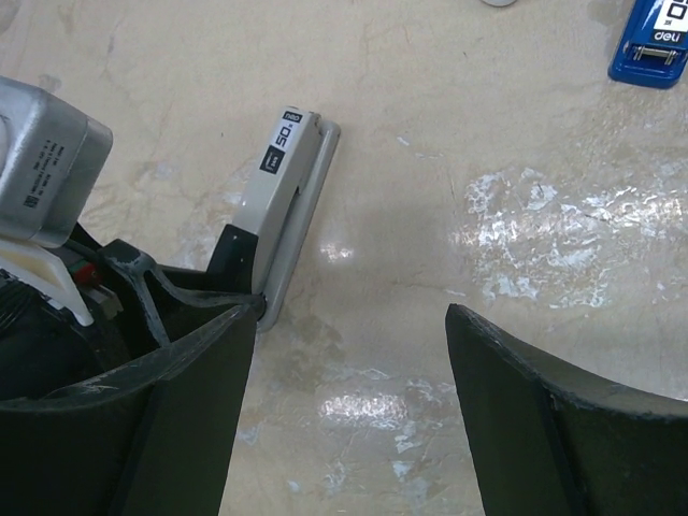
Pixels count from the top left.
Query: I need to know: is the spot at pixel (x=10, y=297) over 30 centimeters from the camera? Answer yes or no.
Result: no
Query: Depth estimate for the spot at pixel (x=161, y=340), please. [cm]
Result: ~17.5 centimeters
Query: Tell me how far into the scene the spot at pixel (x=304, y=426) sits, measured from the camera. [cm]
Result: ~28.0 centimeters
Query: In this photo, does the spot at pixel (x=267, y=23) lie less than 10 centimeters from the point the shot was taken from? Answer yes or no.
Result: no
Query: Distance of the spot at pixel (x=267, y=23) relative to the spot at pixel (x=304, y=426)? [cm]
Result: ~28.6 centimeters
